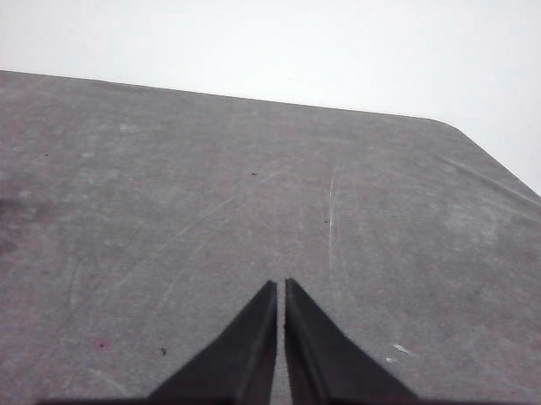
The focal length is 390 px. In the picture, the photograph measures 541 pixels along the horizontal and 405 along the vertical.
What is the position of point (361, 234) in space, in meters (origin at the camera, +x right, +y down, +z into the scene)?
(0.089, 0.032, 0.381)

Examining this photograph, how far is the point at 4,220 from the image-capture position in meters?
0.331

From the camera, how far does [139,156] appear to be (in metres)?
0.459

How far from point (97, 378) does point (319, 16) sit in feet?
1.966

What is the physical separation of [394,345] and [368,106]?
1.741 feet

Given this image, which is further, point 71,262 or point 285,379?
point 71,262

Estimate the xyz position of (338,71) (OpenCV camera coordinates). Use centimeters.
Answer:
(11.9, -22.9, 68.0)

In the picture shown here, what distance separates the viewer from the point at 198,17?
629 mm

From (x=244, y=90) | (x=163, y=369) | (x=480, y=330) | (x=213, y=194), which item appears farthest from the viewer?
(x=244, y=90)

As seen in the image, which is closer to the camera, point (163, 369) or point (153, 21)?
point (163, 369)

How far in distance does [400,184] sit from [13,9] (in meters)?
0.640

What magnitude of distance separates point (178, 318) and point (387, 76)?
0.581m

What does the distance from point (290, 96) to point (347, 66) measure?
0.110 m

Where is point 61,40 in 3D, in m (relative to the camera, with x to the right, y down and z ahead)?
(-0.336, -0.262, 0.641)

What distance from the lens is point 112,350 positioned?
24.0 cm

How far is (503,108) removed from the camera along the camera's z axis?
720 millimetres

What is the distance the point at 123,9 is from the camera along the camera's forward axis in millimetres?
621

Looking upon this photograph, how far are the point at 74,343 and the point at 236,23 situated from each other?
547 mm

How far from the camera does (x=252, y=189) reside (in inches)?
16.88

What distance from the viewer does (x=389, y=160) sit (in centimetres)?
54.6

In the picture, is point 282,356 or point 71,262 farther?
point 71,262

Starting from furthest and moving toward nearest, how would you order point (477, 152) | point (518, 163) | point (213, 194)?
point (518, 163) → point (477, 152) → point (213, 194)

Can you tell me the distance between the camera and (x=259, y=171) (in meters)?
0.466
